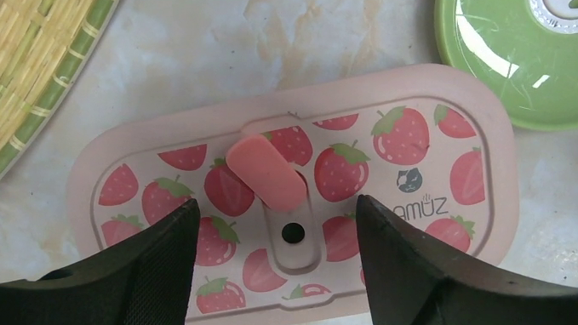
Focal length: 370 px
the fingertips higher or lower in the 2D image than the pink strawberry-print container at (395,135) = lower
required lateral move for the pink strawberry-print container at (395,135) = right
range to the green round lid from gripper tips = 15 centimetres
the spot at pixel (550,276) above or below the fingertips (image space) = below
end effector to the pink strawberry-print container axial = 2 centimetres
